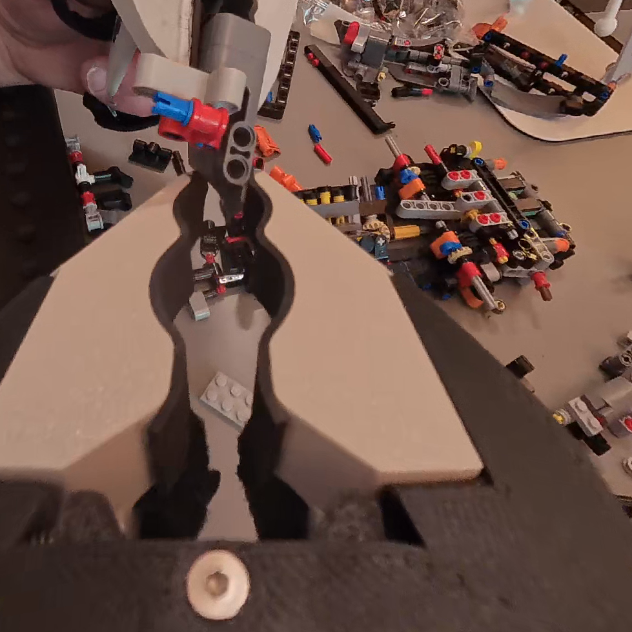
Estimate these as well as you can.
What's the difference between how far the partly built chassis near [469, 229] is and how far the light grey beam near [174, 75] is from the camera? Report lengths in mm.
The partly built chassis near [469, 229] is more remote from the camera than the light grey beam near [174, 75] by 199 mm.
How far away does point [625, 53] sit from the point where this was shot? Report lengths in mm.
From the lens, point [625, 53] is about 408 mm away.
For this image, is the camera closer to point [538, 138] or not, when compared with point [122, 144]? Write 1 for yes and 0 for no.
0
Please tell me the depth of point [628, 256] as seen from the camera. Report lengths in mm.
Along the camera's viewing axis, point [628, 256] is 365 mm out.
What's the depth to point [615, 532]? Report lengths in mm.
Seen from the camera, point [615, 532] lies at a depth of 70 mm.
